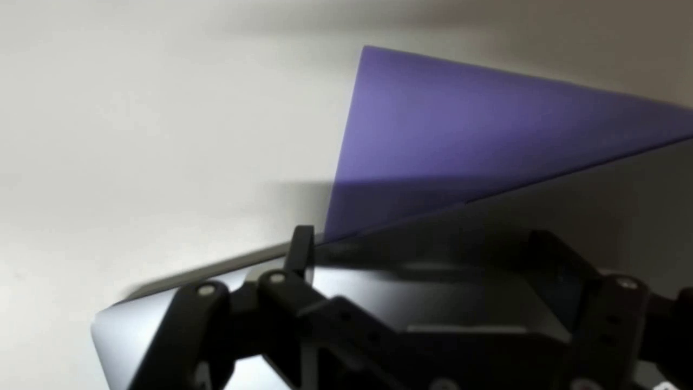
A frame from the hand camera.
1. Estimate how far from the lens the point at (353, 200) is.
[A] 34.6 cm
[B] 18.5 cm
B
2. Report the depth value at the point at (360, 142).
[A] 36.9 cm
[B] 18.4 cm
B
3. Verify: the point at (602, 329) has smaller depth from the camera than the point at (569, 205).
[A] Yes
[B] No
A
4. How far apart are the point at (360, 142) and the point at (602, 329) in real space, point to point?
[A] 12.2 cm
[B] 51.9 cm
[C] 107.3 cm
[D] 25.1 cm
A
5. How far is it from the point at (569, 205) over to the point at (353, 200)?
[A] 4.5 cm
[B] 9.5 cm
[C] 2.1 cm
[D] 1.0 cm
B
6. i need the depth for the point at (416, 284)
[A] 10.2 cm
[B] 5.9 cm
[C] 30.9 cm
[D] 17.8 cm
D
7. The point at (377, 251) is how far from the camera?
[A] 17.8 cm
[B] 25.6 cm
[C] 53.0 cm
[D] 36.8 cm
A
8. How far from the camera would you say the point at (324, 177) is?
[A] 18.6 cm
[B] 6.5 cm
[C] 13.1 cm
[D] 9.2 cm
A
